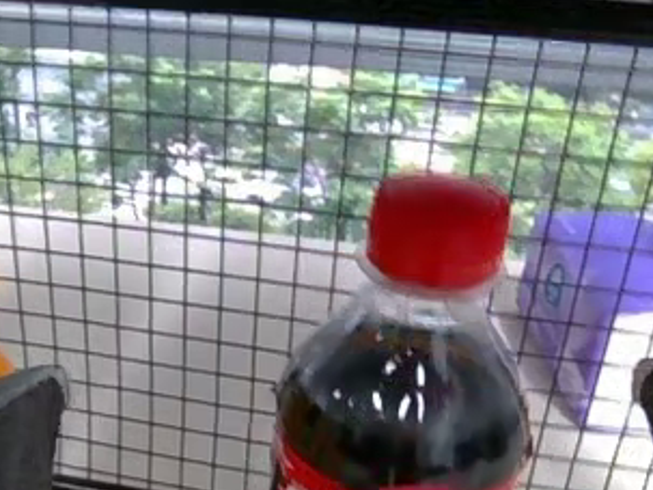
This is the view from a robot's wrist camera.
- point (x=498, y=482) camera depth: 20 centimetres.
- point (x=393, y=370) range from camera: 19 centimetres.
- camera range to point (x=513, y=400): 20 centimetres.
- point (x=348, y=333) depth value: 19 centimetres.
